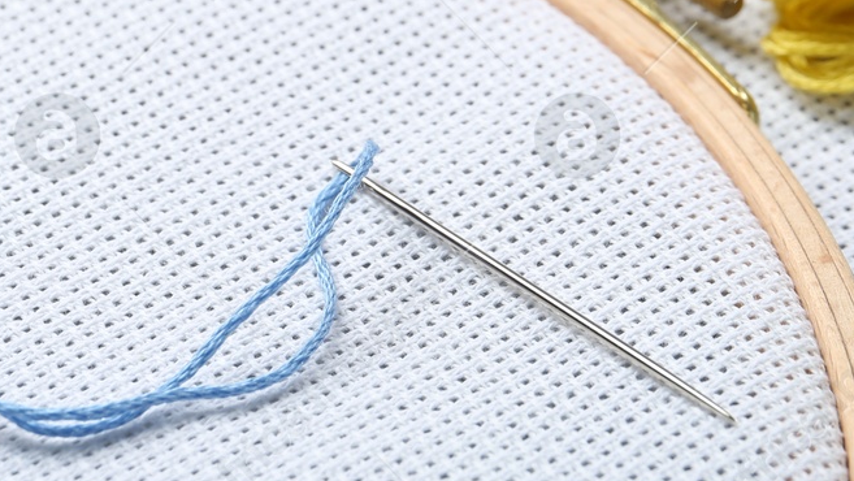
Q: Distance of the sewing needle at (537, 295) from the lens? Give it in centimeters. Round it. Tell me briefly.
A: Somewhere near 30 centimeters.
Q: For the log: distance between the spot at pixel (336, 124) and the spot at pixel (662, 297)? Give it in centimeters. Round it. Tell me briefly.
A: ~4 centimeters
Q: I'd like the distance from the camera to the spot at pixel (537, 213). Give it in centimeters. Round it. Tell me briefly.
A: The depth is 31 centimeters.
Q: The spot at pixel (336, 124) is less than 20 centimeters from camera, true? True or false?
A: False
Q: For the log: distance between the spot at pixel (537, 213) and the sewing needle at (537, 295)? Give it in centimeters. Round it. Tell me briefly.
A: Roughly 1 centimeter.
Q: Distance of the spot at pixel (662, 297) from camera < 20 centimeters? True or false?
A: False
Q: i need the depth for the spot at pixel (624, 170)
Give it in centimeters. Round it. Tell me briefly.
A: 31 centimeters.
